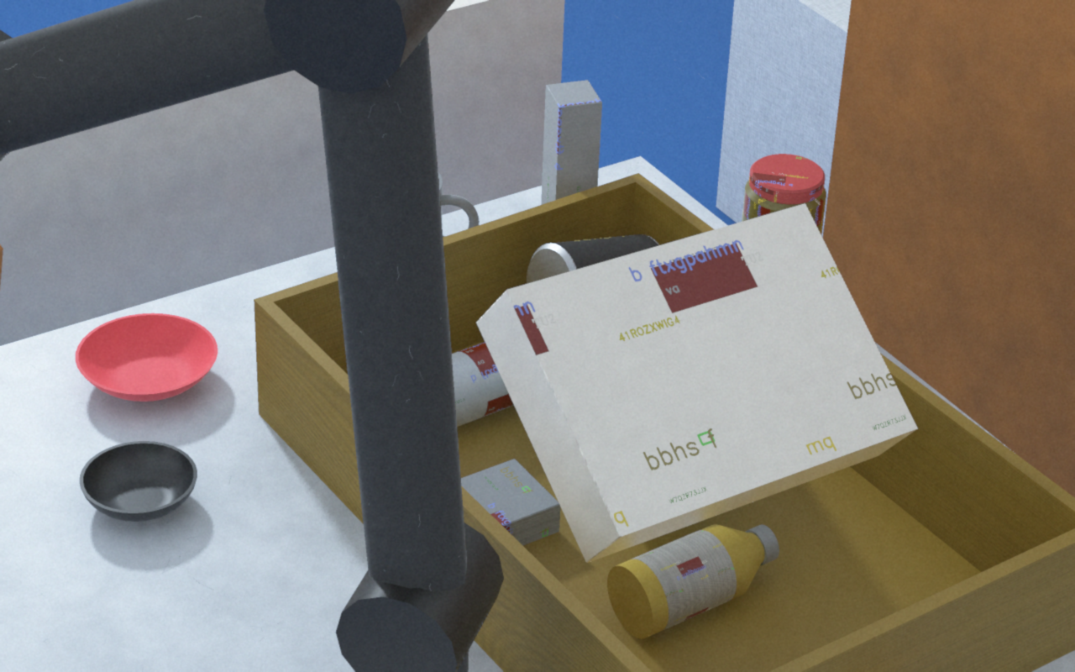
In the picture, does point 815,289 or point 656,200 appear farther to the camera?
point 656,200

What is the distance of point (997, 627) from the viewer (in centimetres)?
176.0

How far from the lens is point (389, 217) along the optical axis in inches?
56.34

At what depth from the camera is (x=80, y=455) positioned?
6.576 ft

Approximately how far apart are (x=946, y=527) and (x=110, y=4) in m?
2.789

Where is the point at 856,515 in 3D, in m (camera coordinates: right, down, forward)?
(0.264, 0.148, 1.968)

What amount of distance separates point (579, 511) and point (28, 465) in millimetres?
512

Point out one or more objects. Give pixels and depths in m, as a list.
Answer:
- bowl (146,356): 2.119 m

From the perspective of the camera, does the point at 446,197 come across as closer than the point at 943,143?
Yes

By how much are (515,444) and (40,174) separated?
569mm

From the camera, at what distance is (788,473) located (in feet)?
5.917

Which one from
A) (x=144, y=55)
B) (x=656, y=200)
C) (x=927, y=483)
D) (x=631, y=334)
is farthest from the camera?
(x=656, y=200)

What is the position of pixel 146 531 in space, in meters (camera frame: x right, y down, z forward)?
(-0.317, 0.158, 1.926)

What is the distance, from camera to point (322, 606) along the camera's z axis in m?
1.857

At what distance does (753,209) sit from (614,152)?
1869 mm

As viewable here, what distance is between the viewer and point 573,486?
1759mm

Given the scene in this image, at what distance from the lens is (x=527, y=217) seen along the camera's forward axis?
83.17 inches

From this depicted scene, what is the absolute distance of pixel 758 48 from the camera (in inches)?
142.54
